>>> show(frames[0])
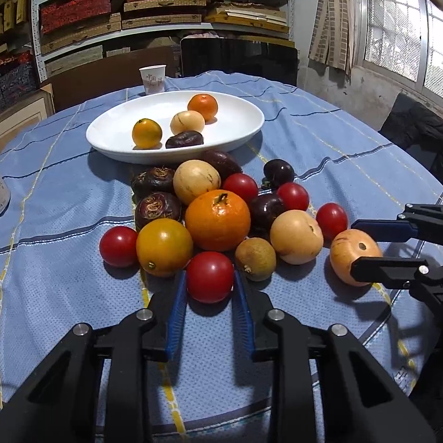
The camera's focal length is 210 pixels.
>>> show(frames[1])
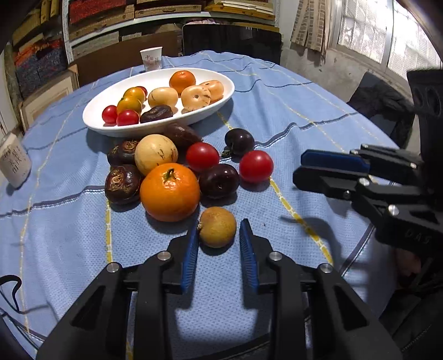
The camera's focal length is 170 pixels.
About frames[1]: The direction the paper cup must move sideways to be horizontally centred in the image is right.
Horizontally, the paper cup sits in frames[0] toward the left.
